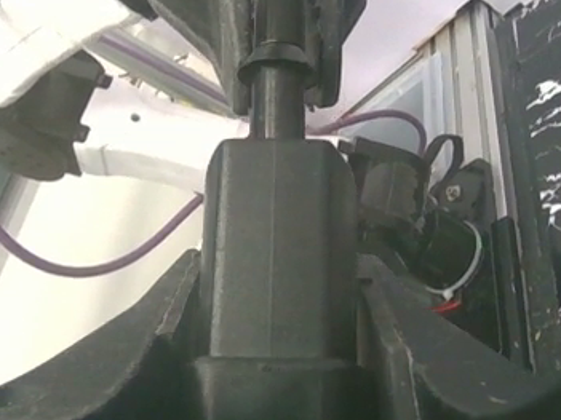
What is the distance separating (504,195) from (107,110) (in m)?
0.330

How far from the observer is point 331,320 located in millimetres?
97

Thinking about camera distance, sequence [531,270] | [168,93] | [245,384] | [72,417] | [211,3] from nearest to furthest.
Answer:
[72,417] → [245,384] → [211,3] → [531,270] → [168,93]

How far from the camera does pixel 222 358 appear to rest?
9.3 cm

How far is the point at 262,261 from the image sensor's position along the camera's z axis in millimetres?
98

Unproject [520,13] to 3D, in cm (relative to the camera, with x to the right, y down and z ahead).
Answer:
(24.0, -19.7, 67.9)

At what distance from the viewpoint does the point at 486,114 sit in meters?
0.647

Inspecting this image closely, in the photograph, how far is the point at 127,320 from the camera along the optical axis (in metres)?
0.104

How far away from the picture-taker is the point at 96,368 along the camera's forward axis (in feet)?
0.279

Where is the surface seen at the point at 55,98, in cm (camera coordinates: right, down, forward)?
(-15.8, -7.9, 48.7)

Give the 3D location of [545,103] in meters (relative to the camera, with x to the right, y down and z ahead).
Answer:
(0.229, -0.092, 0.588)

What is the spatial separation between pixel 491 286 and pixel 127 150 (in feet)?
0.971

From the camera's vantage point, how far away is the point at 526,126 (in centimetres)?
59.6

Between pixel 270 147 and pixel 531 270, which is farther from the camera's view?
pixel 531 270

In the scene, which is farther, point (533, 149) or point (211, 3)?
point (533, 149)

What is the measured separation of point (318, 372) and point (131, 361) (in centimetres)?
2.4

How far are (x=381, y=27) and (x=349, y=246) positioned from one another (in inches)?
28.48

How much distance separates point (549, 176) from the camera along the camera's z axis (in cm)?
54.5

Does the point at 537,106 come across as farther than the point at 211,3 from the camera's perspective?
Yes

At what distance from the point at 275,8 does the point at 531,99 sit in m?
0.532

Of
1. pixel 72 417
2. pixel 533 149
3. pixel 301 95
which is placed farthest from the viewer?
pixel 533 149

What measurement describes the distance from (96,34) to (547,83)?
401 millimetres

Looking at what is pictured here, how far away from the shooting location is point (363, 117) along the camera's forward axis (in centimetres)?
82.2
